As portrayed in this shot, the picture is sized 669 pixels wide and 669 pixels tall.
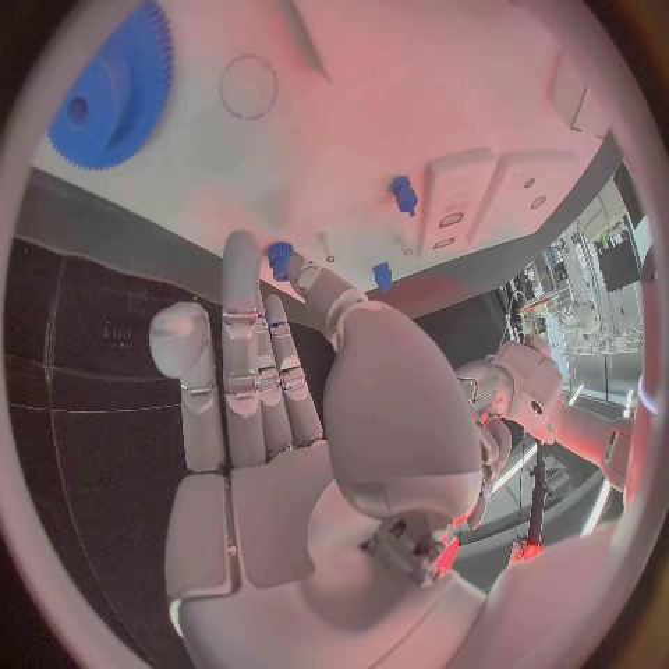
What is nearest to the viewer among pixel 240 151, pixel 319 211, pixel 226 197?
pixel 240 151

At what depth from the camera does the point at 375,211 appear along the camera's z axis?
0.133 meters

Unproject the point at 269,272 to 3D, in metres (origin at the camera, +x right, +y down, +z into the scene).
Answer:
(-0.057, -0.048, 0.176)

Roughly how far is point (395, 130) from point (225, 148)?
8.8 cm

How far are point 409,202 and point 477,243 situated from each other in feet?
0.549

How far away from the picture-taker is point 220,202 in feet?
0.304

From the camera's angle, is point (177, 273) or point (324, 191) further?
point (177, 273)

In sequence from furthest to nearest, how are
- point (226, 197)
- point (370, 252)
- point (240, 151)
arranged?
point (370, 252)
point (226, 197)
point (240, 151)

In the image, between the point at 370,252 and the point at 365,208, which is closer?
the point at 365,208

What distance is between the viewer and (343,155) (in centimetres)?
8.7

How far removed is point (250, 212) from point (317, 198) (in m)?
0.045

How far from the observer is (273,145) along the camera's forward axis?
73mm

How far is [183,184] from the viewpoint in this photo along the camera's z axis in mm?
72

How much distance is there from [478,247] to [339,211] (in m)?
0.221

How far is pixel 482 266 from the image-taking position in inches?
10.95

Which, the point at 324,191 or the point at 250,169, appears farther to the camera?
the point at 324,191

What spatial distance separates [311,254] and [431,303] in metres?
0.404

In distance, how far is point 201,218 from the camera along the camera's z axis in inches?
3.80

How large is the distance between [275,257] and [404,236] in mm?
126

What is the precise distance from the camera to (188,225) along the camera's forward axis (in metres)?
0.097

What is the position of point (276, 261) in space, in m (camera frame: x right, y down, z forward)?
(-0.040, -0.045, 0.138)

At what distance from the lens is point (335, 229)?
0.474 ft

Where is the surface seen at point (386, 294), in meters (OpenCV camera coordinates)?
(0.103, -0.055, 0.318)
